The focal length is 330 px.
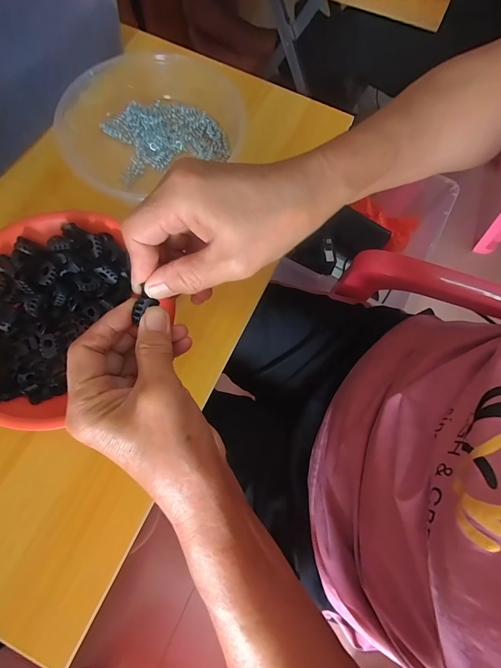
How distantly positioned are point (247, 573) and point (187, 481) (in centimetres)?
6.7

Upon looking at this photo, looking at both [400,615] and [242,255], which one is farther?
[400,615]

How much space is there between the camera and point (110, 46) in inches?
16.26

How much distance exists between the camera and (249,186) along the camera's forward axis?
177 millimetres

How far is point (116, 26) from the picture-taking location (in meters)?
0.396

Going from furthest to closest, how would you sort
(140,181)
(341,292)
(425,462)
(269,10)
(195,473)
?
1. (269,10)
2. (341,292)
3. (140,181)
4. (425,462)
5. (195,473)

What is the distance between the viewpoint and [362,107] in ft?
3.726

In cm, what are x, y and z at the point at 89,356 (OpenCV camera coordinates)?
(-9.6, 1.4, 19.5)

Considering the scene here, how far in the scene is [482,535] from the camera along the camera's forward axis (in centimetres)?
15.3

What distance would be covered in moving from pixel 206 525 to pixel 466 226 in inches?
39.86

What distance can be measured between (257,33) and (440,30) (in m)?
0.548

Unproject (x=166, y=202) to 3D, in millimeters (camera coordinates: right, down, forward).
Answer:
(-45, -71, 175)

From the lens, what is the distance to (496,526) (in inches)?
5.88

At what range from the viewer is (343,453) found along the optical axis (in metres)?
0.308

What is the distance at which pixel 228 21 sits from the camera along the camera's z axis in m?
0.879

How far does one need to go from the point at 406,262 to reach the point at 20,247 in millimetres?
407

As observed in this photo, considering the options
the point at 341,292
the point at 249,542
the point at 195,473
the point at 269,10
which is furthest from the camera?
the point at 269,10

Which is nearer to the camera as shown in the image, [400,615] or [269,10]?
[400,615]

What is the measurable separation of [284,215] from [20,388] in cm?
25.1

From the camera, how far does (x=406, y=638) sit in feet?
0.827

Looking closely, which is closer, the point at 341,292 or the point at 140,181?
the point at 140,181

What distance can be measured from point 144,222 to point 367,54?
75.7 cm

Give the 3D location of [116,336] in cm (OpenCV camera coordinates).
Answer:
(-8.5, 0.2, 20.9)
